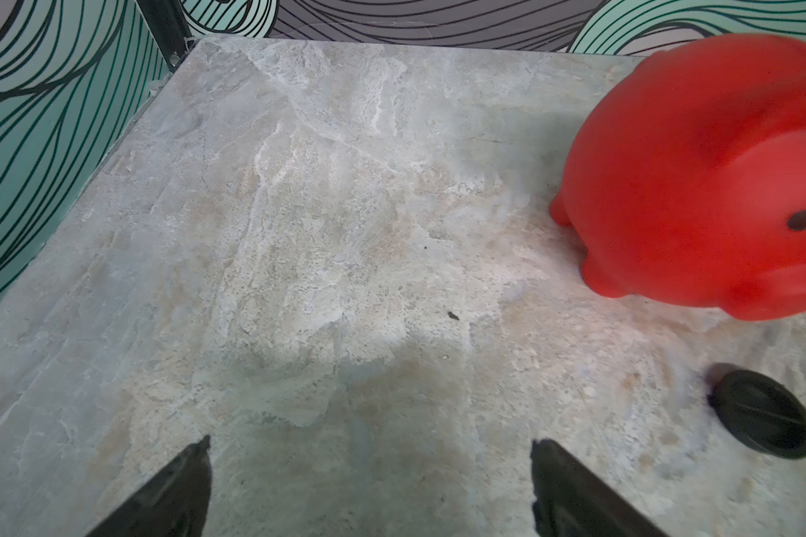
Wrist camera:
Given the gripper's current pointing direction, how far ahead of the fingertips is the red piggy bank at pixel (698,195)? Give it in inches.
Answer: About 2.2 in, forward only.
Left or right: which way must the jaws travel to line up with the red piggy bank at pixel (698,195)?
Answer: Right, that's it.
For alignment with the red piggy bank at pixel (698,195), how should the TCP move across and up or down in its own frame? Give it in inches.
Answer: It's 4.8 in to the right and 2.2 in up.
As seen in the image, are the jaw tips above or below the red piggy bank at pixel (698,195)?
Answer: The jaw tips appear below the red piggy bank at pixel (698,195) in the image.
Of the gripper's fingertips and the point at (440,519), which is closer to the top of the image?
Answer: The gripper's fingertips are closer to the top edge than the point at (440,519).
